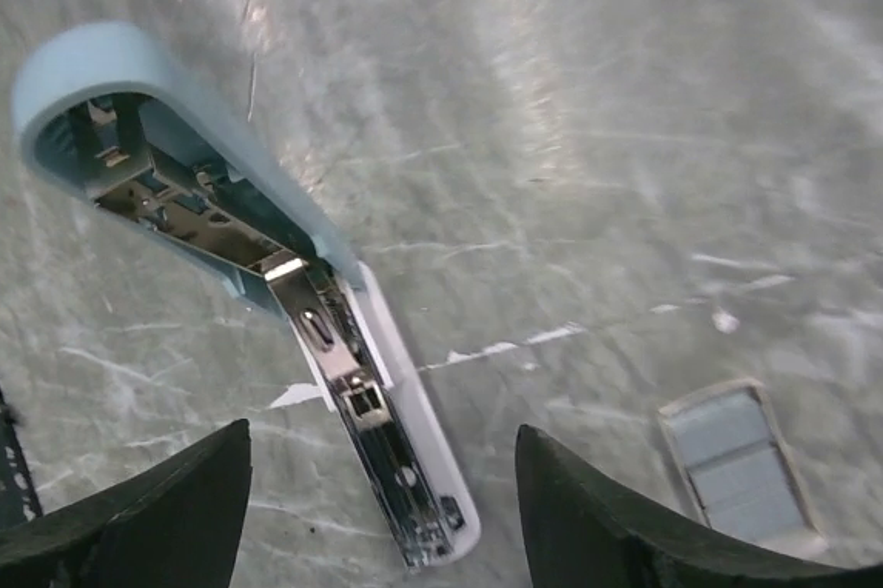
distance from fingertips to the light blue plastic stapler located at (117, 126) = 87 millimetres
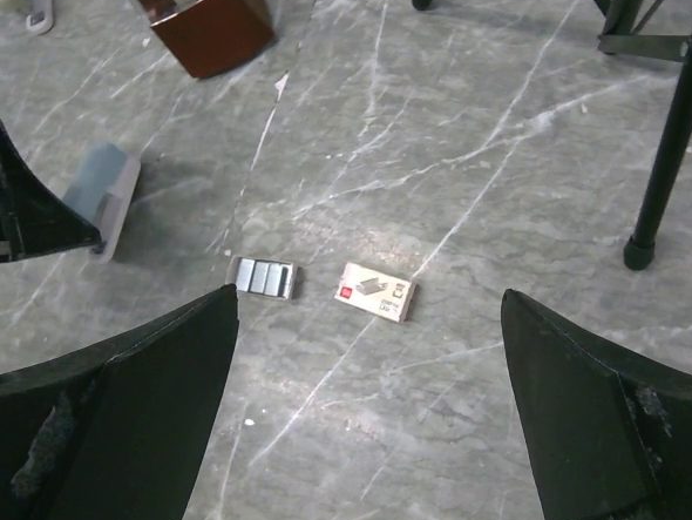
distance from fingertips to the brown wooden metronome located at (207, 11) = 350 millimetres
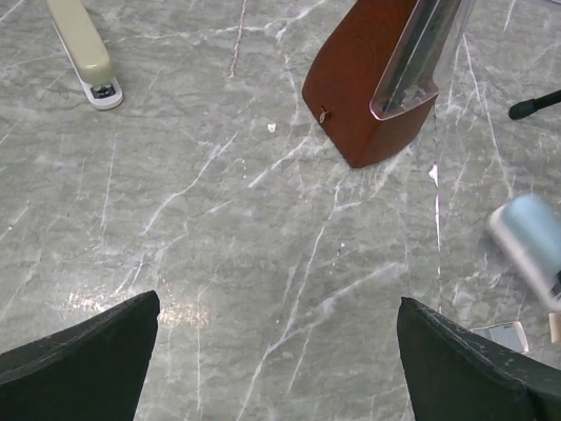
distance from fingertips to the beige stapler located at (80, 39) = 316 millimetres
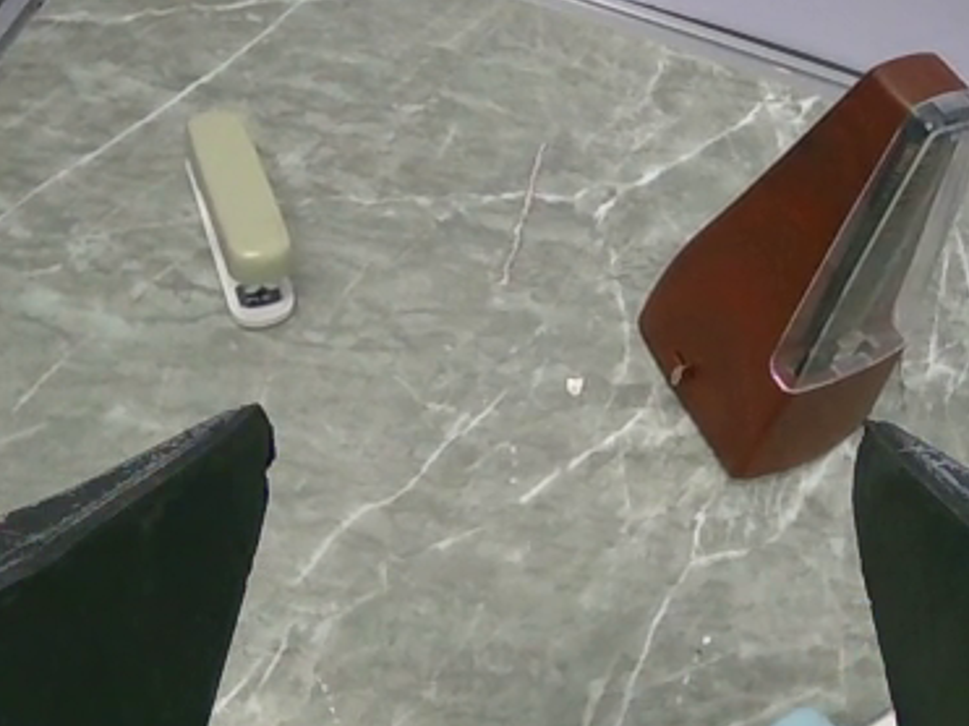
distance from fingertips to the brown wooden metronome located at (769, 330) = 313 millimetres
